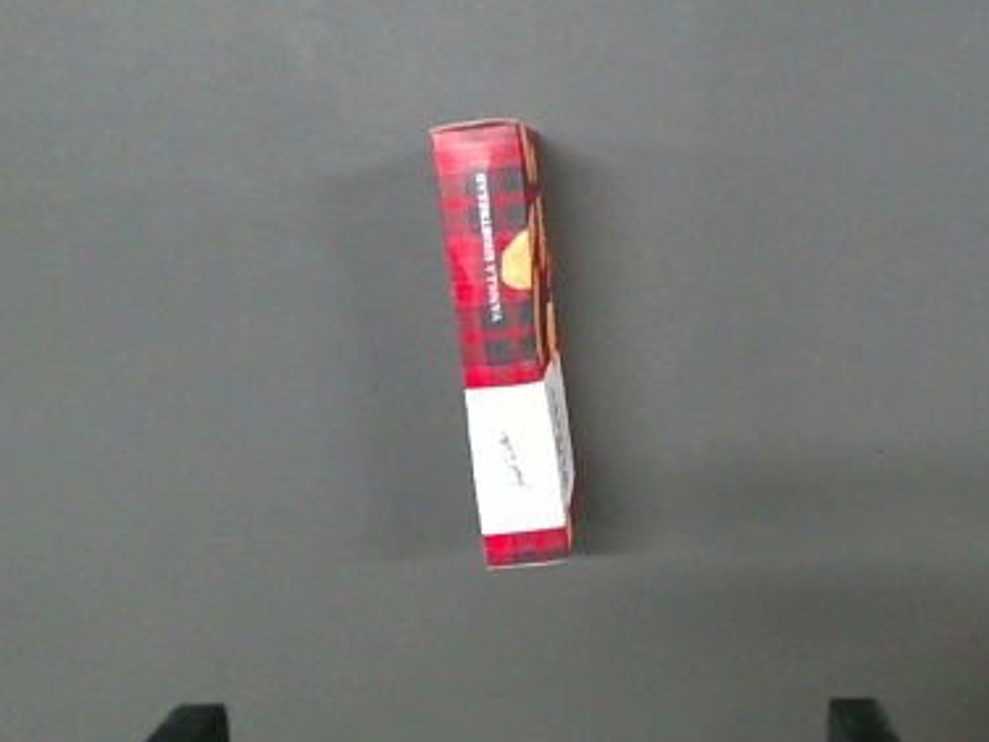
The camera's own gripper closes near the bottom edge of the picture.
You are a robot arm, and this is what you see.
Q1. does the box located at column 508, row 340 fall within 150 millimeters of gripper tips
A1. No.

